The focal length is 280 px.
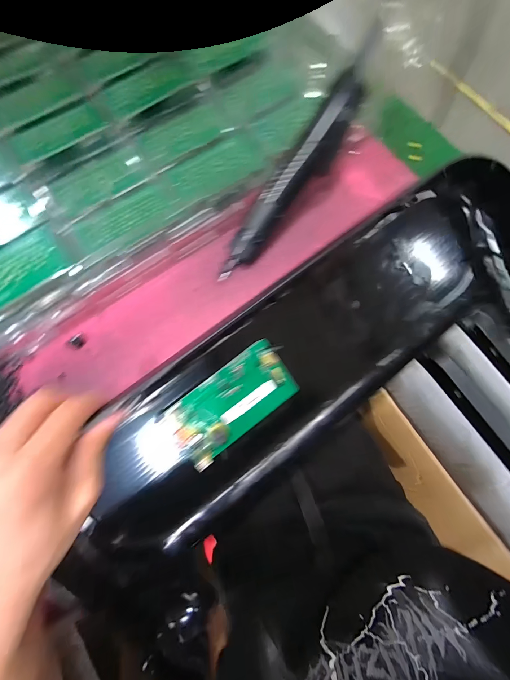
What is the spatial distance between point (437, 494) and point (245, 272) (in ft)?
1.693

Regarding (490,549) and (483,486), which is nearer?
(490,549)

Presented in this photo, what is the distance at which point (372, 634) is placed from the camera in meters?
0.243

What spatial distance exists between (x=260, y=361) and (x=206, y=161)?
251mm

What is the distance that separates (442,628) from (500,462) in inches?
17.92

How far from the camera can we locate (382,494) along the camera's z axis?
45.8 cm

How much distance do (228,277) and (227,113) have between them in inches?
8.23

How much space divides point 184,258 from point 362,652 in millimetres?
395

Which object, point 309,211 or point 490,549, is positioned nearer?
point 309,211

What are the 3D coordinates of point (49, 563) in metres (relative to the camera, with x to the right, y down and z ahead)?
(-0.118, 0.128, 0.161)

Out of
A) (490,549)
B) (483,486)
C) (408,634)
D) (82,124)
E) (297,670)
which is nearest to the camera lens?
(408,634)

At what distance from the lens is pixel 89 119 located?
0.323 meters

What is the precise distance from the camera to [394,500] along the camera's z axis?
44.2 centimetres

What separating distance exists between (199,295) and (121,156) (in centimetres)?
18.4

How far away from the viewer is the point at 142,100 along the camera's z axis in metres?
0.333

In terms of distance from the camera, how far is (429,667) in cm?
19.9

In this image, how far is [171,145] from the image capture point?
1.098ft

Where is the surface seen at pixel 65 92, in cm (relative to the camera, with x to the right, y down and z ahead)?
(-22.5, -29.4, 33.3)

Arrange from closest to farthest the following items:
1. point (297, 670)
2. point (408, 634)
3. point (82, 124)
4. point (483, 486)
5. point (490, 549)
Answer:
1. point (408, 634)
2. point (297, 670)
3. point (82, 124)
4. point (490, 549)
5. point (483, 486)

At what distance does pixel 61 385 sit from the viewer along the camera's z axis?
287 millimetres

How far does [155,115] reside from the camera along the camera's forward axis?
1.104 ft

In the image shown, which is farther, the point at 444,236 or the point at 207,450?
the point at 444,236

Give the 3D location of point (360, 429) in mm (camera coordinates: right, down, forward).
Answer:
(187, 159, 500)
